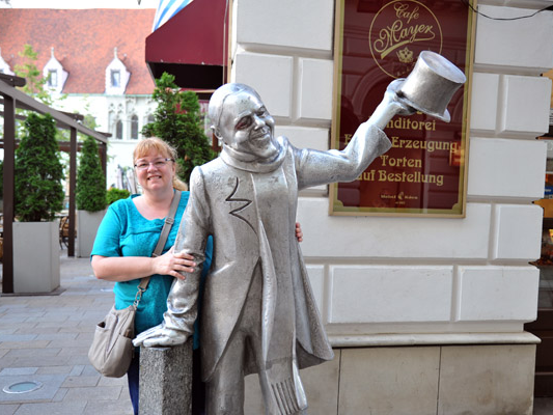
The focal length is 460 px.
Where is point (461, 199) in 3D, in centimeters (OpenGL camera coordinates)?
(139, 6, -342)

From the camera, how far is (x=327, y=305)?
330 cm

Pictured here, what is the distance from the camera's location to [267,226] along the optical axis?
175 cm

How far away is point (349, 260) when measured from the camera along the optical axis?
334 centimetres

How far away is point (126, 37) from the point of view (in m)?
39.6

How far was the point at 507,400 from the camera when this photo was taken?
353cm

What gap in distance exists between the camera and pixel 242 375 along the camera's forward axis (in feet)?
6.07

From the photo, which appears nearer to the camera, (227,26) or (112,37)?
(227,26)

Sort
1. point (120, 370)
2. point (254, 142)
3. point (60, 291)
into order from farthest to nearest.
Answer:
1. point (60, 291)
2. point (120, 370)
3. point (254, 142)

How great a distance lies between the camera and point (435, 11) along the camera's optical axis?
337cm

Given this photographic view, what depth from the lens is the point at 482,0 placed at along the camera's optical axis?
339cm

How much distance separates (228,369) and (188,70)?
4.71 meters

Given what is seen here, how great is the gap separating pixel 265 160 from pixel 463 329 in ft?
8.34

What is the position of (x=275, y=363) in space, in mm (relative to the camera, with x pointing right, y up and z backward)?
(-4, -606, -1768)

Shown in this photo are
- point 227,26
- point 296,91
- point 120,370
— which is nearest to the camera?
point 120,370

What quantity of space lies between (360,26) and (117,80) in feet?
126

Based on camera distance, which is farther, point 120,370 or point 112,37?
point 112,37

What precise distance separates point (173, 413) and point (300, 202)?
1.81 m

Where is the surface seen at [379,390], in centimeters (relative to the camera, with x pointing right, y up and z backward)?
(76, -136, -338)

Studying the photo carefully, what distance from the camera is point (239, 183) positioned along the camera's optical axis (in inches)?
68.4

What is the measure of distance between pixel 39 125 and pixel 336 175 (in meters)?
7.48

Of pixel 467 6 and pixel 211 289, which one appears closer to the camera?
pixel 211 289

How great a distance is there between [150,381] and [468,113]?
113 inches
